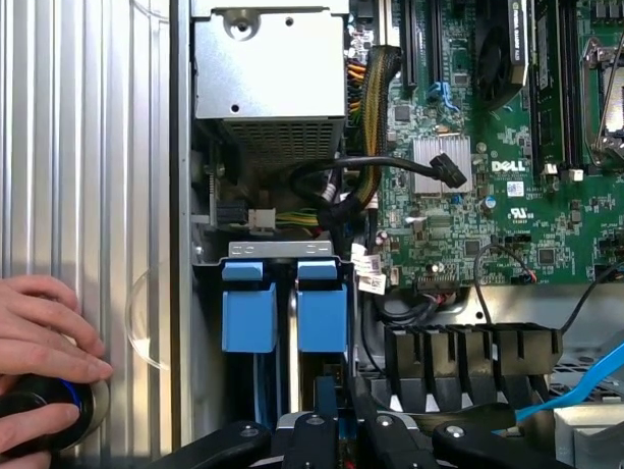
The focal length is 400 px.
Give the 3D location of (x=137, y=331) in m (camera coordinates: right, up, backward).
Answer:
(-0.146, -0.082, -0.333)

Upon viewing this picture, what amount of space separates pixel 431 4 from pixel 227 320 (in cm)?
29.7

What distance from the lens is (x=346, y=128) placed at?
0.31 m

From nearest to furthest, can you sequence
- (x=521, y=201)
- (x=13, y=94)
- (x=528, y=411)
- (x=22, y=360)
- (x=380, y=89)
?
1. (x=528, y=411)
2. (x=380, y=89)
3. (x=22, y=360)
4. (x=521, y=201)
5. (x=13, y=94)

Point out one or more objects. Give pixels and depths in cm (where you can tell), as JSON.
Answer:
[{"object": "grey power-supply box", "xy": [271, 81], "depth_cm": 16.9}, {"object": "round black knob", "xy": [86, 405], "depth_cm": 30.4}, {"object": "disk", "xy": [322, 310], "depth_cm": 17.4}, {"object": "ribbed metal panel", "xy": [77, 142], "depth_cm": 34.2}, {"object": "green circuit board", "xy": [474, 193], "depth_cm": 31.7}, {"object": "black cable", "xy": [394, 161]}]

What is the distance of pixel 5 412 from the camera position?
0.27 meters

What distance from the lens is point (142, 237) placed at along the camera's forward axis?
338 mm

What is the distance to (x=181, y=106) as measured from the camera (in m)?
0.16

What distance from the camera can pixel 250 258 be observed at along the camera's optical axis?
0.17 metres

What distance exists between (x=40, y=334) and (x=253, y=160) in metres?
0.20

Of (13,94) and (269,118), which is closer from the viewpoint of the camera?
(269,118)

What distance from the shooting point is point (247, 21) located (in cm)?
17.0

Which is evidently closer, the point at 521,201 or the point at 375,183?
the point at 375,183

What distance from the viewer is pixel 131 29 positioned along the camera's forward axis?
34.8cm

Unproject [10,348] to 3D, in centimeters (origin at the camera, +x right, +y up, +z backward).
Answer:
(-20.0, -7.5, -26.1)

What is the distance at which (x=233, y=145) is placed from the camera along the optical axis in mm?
201

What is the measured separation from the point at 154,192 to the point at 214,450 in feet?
0.94

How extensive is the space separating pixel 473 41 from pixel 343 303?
10.47 inches
